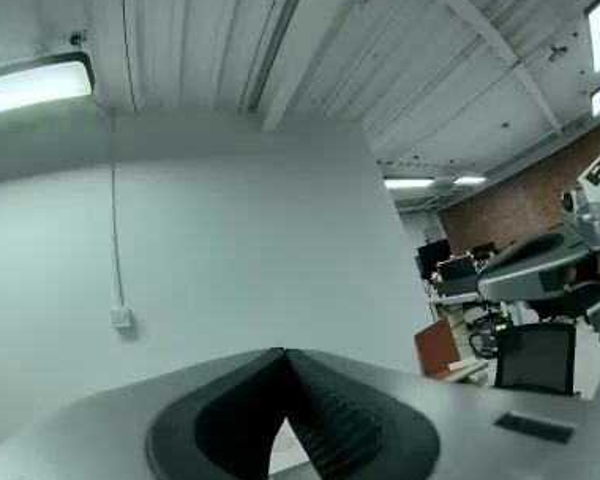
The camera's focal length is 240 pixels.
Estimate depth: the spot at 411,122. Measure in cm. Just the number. 243.2
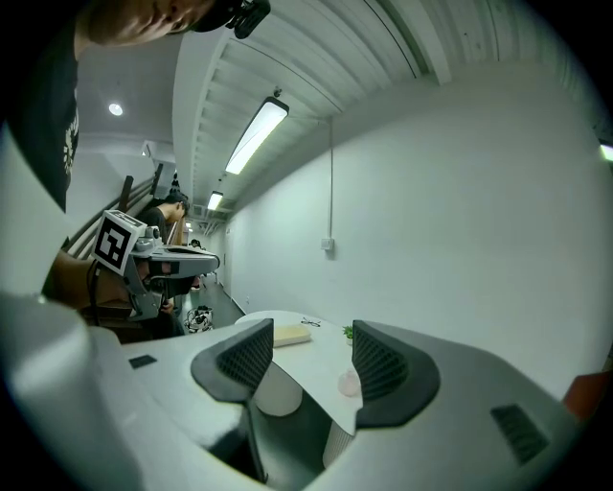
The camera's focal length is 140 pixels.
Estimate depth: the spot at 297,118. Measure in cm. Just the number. 120.0
